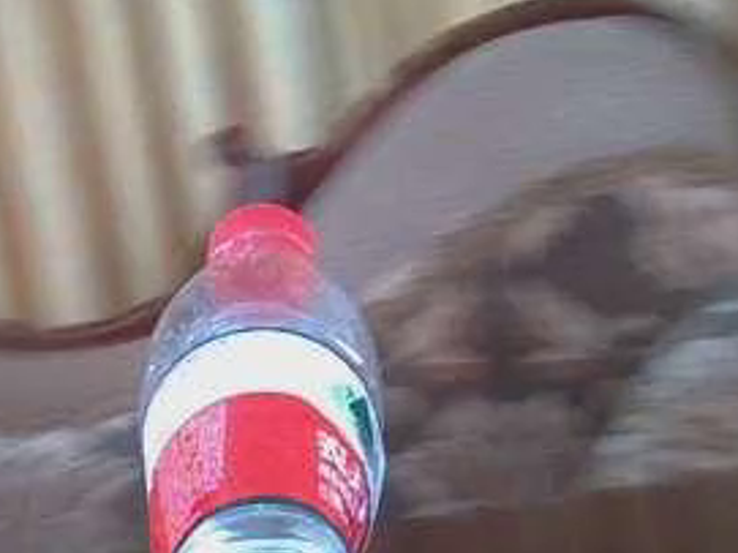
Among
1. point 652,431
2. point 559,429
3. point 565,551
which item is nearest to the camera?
point 565,551

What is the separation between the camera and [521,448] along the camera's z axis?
139.0 centimetres

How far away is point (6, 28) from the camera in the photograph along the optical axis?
80.92 inches

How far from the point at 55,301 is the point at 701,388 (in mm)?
1441

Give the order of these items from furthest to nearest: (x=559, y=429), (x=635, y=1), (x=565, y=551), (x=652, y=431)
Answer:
1. (x=635, y=1)
2. (x=559, y=429)
3. (x=652, y=431)
4. (x=565, y=551)

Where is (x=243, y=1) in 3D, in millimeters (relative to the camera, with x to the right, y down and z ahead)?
(-242, -522, 2066)

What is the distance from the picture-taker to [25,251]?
215.7 centimetres

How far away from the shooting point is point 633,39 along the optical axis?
1.649 metres

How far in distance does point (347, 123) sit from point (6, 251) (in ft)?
2.865

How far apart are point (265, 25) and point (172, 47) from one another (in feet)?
0.604

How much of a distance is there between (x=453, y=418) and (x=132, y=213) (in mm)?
1004

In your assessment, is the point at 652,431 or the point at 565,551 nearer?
the point at 565,551

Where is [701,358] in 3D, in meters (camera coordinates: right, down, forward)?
(0.327, 0.084, 1.121)

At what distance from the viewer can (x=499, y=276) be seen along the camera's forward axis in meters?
1.423

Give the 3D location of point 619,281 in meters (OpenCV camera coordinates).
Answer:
(0.310, 0.010, 1.411)

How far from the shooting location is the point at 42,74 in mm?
2071

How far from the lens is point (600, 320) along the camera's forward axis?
1.410m

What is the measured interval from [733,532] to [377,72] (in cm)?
174.9

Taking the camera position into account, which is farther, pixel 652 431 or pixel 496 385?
pixel 496 385

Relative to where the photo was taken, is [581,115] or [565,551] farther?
[581,115]

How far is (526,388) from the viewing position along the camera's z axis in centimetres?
140.5

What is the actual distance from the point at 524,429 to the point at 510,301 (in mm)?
165

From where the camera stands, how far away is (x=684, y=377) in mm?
1122
